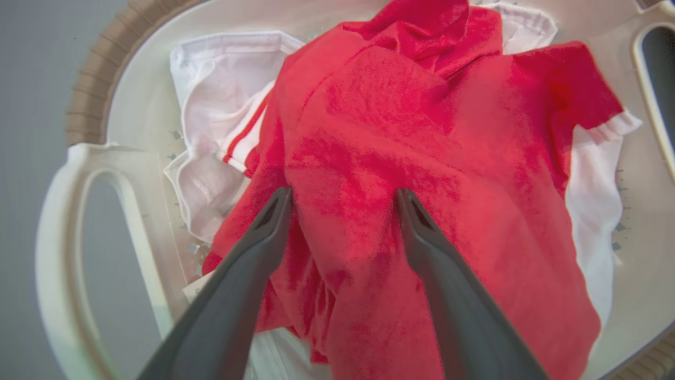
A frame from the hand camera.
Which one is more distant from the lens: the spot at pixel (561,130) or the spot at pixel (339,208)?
spot at pixel (561,130)

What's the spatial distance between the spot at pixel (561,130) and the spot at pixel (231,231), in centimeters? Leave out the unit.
20.8

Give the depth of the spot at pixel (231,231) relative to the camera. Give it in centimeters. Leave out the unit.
11.3

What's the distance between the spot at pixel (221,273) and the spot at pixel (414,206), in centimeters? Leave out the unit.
6.7

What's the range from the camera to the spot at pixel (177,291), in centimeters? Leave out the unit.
11.6

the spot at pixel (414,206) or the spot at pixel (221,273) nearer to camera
spot at pixel (221,273)

